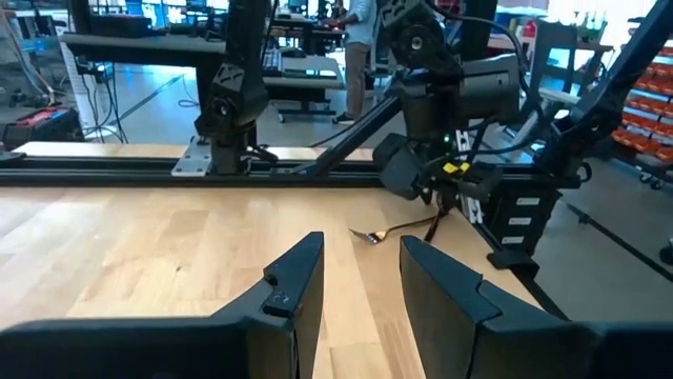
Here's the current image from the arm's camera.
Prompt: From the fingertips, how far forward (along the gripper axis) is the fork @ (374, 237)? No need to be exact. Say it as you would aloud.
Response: thirty-one centimetres

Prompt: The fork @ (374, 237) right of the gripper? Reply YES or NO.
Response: YES

